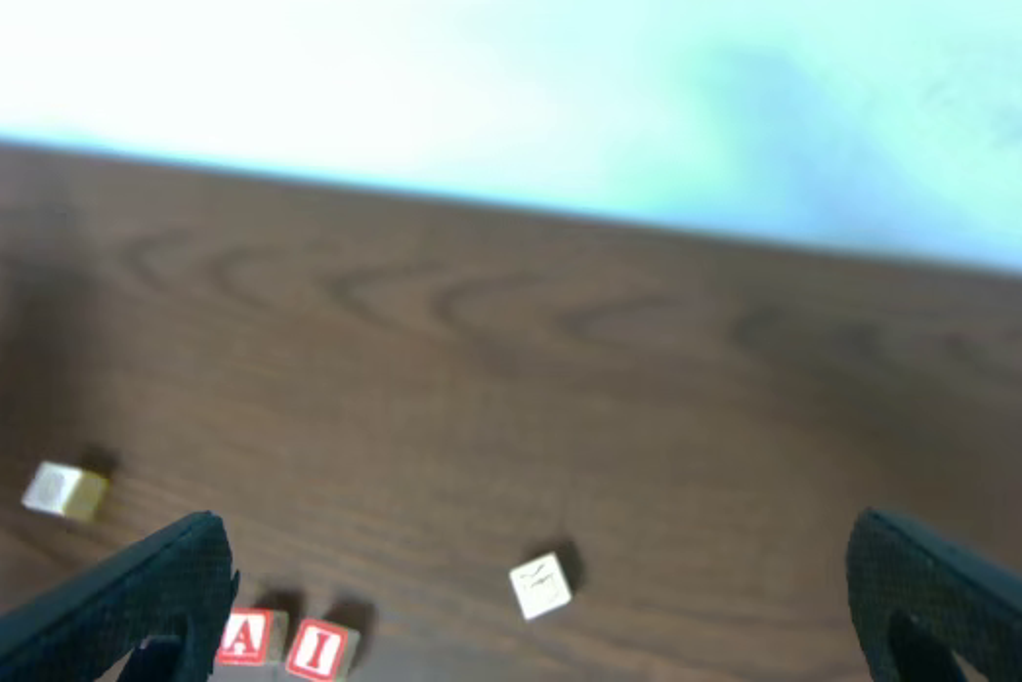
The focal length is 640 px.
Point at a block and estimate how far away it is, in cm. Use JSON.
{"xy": [538, 577], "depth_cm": 39.9}
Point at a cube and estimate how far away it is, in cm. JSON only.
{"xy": [325, 645], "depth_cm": 38.5}
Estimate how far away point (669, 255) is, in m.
0.54
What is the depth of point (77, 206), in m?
0.59
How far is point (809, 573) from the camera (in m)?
0.42
